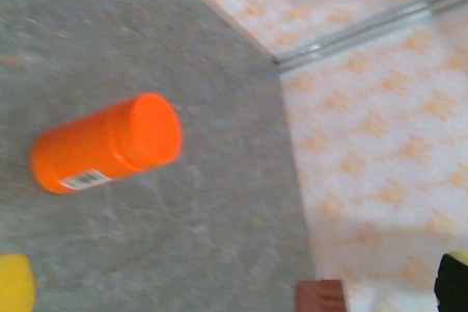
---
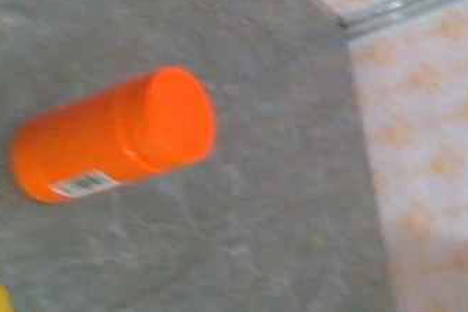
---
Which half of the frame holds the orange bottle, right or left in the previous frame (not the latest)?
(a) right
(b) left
(b) left
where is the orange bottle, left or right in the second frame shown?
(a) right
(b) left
(b) left
